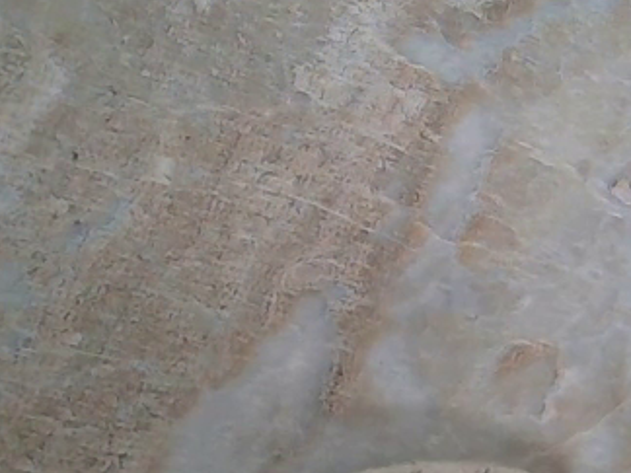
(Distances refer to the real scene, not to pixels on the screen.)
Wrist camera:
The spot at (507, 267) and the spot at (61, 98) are 7 cm apart.
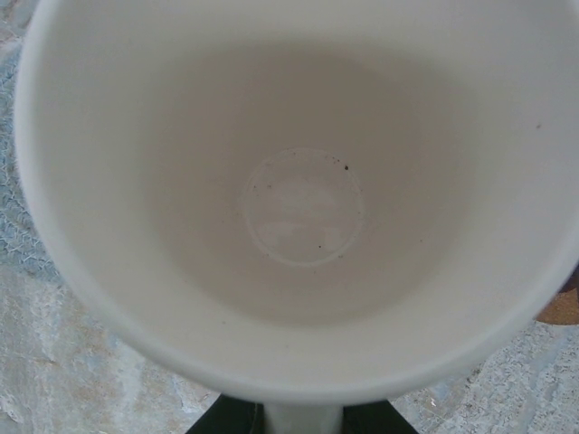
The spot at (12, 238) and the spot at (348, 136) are 15 cm apart.
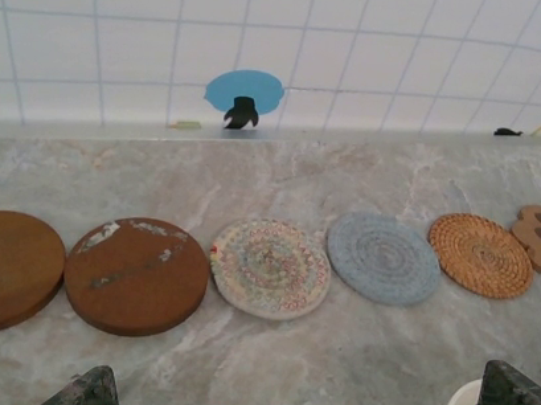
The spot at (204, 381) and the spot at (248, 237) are 14 cm apart.
